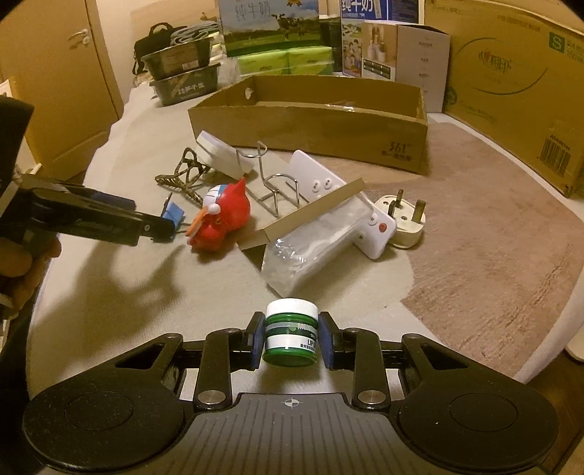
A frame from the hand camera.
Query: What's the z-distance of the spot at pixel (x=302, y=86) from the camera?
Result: approx. 458 mm
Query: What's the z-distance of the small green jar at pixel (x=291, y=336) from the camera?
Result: approx. 115 mm
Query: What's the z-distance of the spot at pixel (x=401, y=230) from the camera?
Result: approx. 217 mm
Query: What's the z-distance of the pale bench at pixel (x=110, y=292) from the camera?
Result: approx. 217 mm
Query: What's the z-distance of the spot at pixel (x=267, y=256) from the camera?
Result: approx. 177 mm
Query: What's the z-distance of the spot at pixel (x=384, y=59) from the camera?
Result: approx. 392 mm
